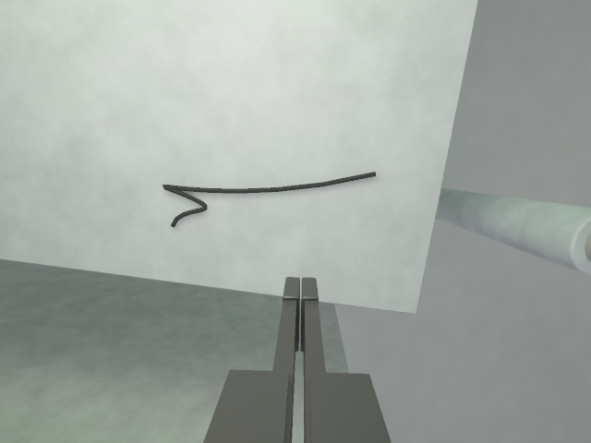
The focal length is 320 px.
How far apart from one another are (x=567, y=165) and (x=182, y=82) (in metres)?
1.561

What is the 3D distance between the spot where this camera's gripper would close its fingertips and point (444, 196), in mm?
777

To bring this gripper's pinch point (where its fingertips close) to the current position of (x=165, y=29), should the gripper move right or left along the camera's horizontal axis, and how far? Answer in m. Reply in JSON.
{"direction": "left", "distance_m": 0.167}

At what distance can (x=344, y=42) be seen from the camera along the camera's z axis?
0.406 meters

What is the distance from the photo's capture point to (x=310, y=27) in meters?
0.404

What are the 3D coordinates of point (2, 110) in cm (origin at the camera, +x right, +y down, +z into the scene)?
(-39.3, -14.9, 43.3)

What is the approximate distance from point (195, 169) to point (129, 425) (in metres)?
0.555

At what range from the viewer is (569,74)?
4.183 feet

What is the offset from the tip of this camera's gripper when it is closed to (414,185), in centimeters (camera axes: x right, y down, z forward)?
(15.6, -8.7, 27.3)

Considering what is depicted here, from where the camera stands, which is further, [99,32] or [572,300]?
[572,300]

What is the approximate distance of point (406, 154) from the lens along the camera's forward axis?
425mm

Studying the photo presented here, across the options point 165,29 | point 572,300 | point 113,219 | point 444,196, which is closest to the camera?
point 165,29

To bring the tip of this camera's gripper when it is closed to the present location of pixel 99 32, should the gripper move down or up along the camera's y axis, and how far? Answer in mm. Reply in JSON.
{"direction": "up", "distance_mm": 281}

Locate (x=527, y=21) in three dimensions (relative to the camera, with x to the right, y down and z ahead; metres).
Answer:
(0.899, -0.774, 1.250)

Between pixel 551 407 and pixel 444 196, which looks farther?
pixel 551 407

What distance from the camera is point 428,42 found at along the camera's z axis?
40.3 cm

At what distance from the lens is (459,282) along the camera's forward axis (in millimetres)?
1423

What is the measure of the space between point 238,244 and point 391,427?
155.1cm

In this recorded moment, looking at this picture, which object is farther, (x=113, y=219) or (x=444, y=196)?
(x=444, y=196)

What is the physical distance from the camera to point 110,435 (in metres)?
0.616

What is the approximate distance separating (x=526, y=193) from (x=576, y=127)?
1.030ft

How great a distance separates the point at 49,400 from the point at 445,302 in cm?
140.9

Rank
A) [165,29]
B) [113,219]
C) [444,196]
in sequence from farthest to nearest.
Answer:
[444,196] > [113,219] > [165,29]

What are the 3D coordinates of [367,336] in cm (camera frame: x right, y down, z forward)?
(33.1, 52.6, 147.6)

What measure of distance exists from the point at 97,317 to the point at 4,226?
0.679 m

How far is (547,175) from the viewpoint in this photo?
133.9 centimetres

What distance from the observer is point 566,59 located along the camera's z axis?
49.88 inches
